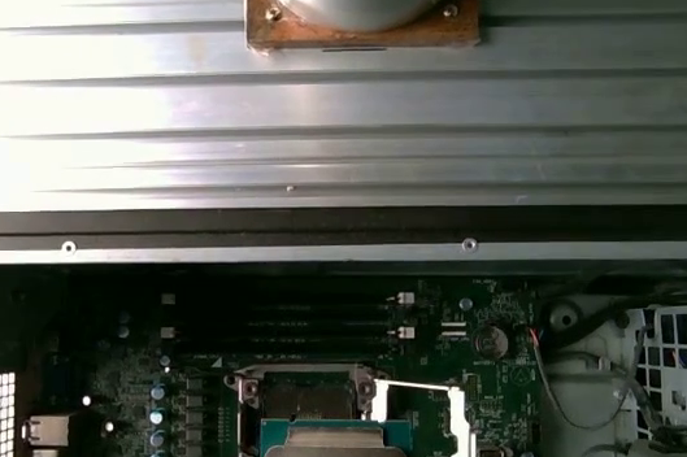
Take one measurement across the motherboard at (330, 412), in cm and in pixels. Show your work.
Real size ≈ 30.0 cm
Edges: (50, 407), (538, 417)
Apparent size = sqrt((538 - 50)^2 + (417 - 407)^2) = 488 px
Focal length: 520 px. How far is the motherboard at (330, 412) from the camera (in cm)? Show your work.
Distance = focal length * real size / apparent size = 520 * 30.0 / 488 = 32.0 cm
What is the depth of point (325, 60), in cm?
35.5
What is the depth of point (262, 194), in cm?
34.9
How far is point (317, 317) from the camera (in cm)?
32.0
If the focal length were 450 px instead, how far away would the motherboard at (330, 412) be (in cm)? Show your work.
Distance = focal length * real size / apparent size = 450 * 30.0 / 488 = 27.7 cm
